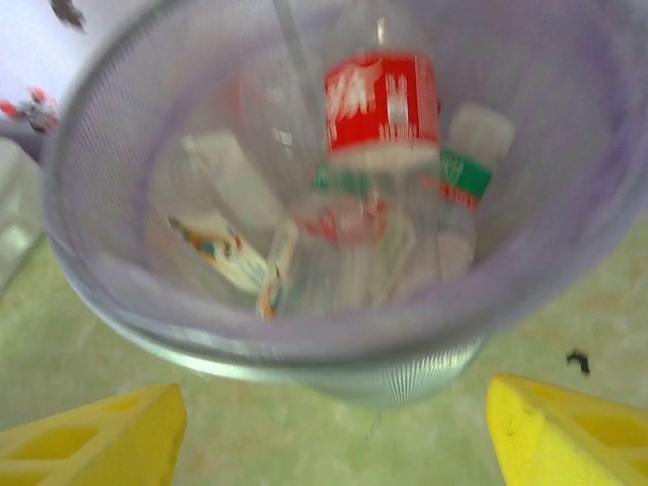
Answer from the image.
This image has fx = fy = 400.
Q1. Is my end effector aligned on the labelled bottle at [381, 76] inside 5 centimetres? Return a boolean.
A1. false

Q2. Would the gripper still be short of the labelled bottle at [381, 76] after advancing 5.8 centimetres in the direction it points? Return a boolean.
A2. true

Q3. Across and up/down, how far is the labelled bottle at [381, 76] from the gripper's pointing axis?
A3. right by 2.5 centimetres, up by 6.6 centimetres

